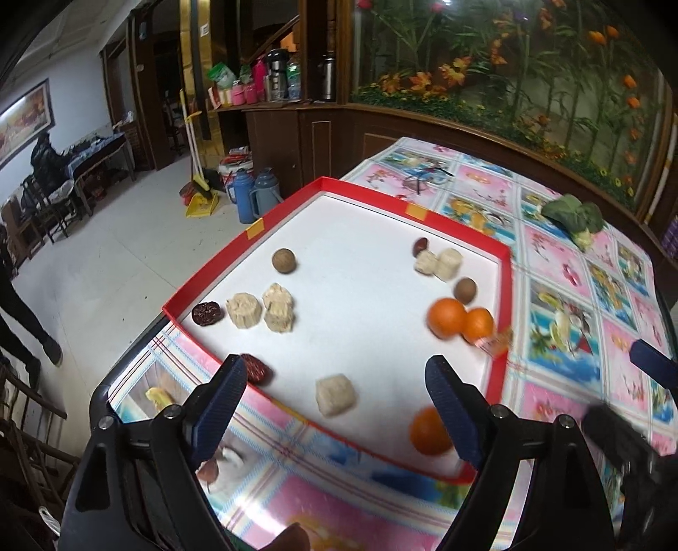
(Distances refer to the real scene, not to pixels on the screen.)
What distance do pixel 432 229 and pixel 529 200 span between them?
311 millimetres

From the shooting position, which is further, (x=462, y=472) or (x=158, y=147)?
(x=158, y=147)

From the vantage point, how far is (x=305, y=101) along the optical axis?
120.9 cm

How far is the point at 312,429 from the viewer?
0.524 ft

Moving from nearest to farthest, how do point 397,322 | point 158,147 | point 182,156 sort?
point 397,322, point 158,147, point 182,156

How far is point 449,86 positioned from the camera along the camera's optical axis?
2.868ft

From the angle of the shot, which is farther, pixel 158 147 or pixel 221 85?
pixel 158 147

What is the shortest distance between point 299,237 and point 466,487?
0.280 metres

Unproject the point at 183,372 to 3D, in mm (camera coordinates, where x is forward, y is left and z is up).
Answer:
(176, 122, -69)

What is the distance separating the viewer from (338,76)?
105.2 centimetres

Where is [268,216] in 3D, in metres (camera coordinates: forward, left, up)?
(0.265, 0.072, 0.075)

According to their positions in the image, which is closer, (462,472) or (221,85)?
(462,472)

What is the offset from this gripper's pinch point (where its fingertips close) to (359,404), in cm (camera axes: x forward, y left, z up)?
(3.7, -1.7, -4.6)

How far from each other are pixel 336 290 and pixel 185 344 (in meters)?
0.141

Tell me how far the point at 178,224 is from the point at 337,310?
1.932 meters

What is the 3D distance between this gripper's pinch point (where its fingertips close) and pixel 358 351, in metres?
0.067

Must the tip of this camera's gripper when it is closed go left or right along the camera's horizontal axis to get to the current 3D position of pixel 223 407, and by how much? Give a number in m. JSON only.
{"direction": "left", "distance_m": 0.040}

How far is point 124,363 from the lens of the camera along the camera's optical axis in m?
0.170

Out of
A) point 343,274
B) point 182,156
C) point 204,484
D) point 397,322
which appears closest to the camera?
point 204,484

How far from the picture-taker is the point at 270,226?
273 millimetres

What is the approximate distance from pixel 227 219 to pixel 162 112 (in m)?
2.389

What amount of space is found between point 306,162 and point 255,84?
74.3cm

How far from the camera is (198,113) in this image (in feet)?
4.330

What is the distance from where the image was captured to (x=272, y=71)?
4.001 ft

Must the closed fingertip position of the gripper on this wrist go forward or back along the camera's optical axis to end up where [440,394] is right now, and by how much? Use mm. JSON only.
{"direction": "back", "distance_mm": 41}

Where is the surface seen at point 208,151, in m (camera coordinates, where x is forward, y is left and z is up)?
(1.769, 1.054, 1.114)

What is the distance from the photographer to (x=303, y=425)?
16.1 cm
